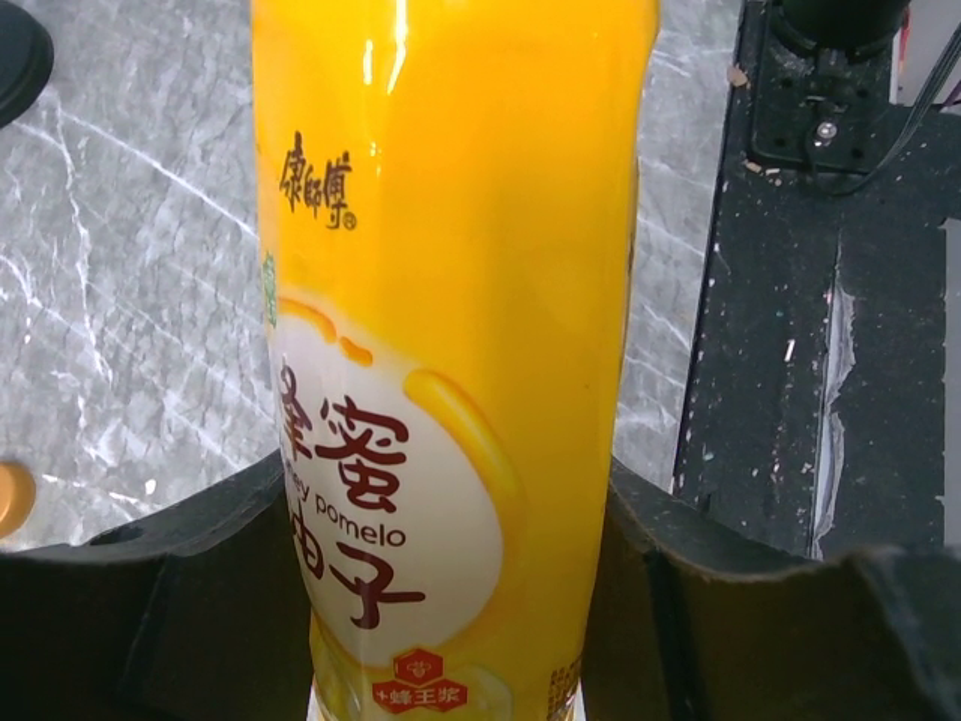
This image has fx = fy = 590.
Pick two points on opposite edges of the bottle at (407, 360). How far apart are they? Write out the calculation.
Real size ~ 4.4 cm
Edge pixels: (272, 360), (619, 360)
Size in the image = 619 - 272 = 347 px
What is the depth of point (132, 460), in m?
0.305
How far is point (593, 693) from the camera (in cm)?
10.2
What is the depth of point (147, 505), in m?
0.297
